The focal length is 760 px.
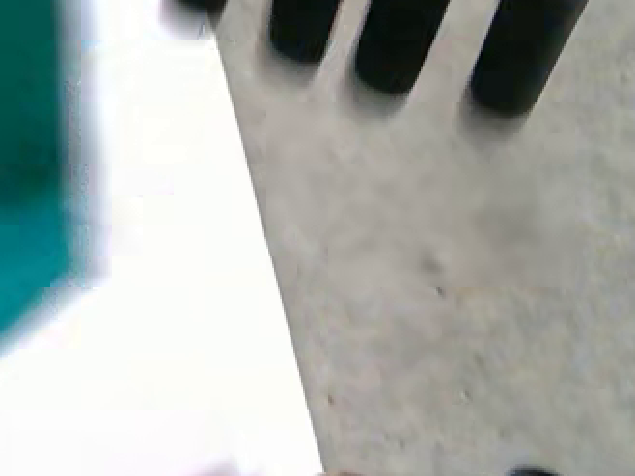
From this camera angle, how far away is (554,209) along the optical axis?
1.693 feet

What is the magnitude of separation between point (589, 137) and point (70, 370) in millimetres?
376

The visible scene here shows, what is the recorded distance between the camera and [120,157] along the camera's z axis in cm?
32.9

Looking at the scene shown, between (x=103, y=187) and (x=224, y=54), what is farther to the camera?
(x=224, y=54)

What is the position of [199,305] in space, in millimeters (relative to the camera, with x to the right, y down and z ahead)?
(-61, 35, 387)

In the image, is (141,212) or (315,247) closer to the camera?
(141,212)

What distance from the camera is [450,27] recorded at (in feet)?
1.681

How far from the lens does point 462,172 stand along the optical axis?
523 millimetres

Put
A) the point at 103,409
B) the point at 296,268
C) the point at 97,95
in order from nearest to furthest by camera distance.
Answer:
the point at 103,409
the point at 97,95
the point at 296,268

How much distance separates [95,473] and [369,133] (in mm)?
336

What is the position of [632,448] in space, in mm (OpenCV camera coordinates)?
(202, 137, 527)

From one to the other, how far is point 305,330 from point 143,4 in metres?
0.261

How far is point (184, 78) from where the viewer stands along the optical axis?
44.5cm

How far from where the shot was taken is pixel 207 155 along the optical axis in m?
0.460

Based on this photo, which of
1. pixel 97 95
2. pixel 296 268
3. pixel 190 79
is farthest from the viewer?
pixel 296 268

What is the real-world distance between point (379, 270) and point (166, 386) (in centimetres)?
24.5

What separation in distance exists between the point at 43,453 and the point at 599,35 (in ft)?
1.379

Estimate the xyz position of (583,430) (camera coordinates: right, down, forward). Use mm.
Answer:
(174, 128, 531)

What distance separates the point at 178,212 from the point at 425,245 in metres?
0.206

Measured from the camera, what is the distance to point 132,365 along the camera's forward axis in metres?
0.295

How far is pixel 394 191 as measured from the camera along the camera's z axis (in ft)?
1.747

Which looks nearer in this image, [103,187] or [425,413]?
[103,187]

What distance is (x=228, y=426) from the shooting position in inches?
15.32
